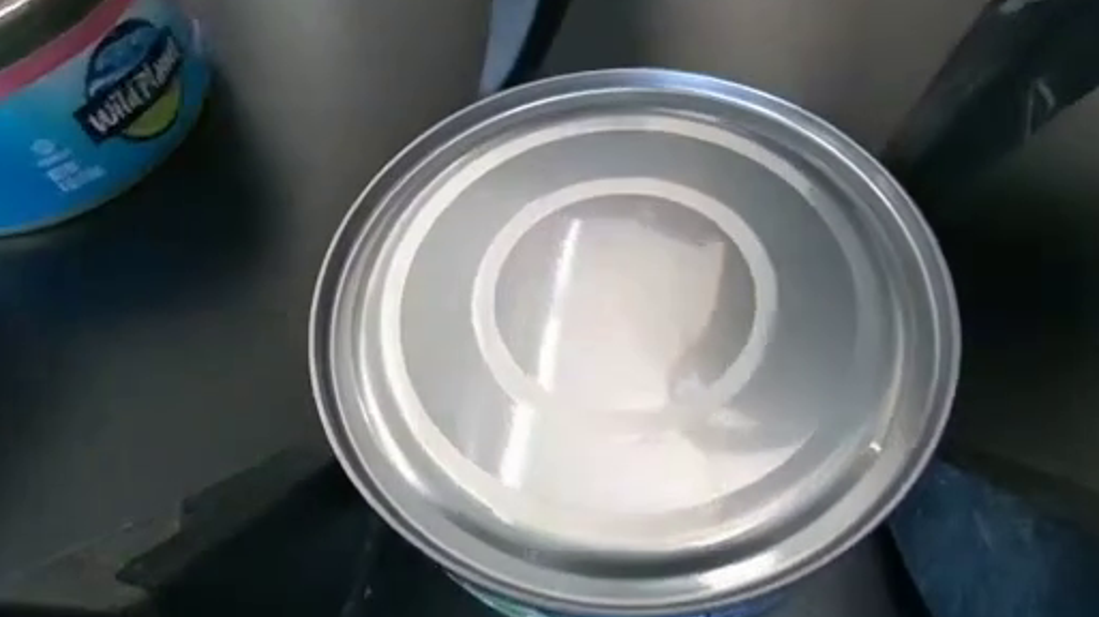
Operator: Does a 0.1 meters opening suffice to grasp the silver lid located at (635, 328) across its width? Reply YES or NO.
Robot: YES
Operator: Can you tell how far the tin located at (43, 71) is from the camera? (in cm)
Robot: 12.9 centimeters from the camera.
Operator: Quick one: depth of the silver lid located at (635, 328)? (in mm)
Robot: It's 86 millimeters away.
